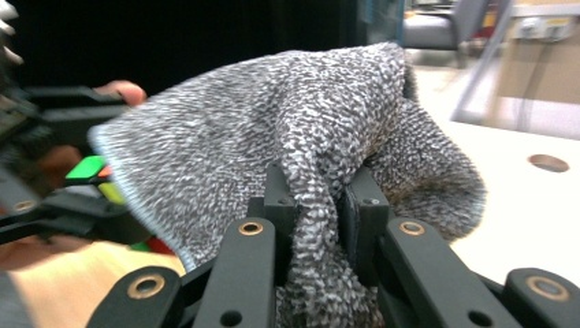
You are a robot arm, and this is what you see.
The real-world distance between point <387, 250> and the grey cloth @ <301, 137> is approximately 1.5 inches.
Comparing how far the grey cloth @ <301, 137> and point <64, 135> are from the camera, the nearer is the grey cloth @ <301, 137>.
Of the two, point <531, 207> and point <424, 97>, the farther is point <424, 97>.
